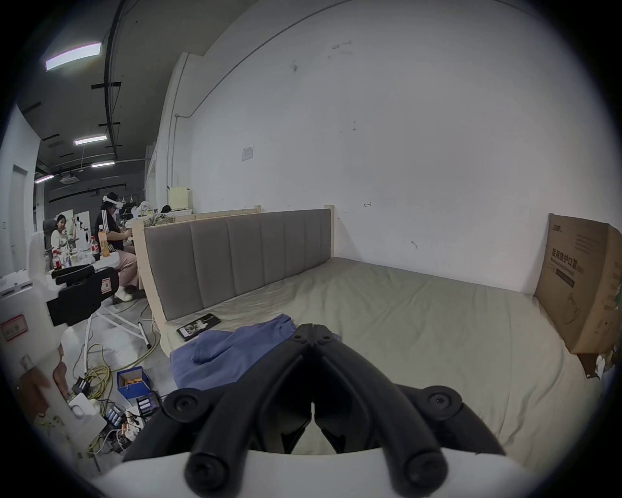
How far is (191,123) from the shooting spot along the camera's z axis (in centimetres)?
286.5

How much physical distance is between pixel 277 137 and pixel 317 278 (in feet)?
4.506

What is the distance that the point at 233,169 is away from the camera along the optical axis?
2045mm

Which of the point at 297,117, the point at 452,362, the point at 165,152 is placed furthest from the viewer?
the point at 165,152

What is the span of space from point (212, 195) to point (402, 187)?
2591 mm

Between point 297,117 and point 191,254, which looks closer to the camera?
point 191,254

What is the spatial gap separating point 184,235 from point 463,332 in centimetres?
102.7

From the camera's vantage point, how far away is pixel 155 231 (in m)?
0.467

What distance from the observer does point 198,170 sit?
2735 millimetres

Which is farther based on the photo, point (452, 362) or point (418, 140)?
point (418, 140)

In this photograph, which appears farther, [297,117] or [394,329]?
[297,117]

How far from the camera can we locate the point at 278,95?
140.2cm

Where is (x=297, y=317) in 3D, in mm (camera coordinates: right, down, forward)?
(-46, 239, 620)

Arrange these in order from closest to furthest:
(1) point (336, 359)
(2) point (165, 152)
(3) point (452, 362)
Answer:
(1) point (336, 359), (3) point (452, 362), (2) point (165, 152)

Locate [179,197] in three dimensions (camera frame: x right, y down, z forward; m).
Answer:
(-2.568, -1.007, 2.927)

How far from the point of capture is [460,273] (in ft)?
2.827

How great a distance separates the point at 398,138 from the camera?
93.1cm

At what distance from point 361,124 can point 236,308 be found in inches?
51.93

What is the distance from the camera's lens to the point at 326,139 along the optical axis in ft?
4.047

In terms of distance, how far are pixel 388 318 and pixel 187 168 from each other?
4.393 metres

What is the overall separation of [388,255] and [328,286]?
0.529m

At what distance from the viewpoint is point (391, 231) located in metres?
1.104

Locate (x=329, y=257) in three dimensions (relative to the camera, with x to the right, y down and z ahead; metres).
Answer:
(0.139, 0.062, 1.348)
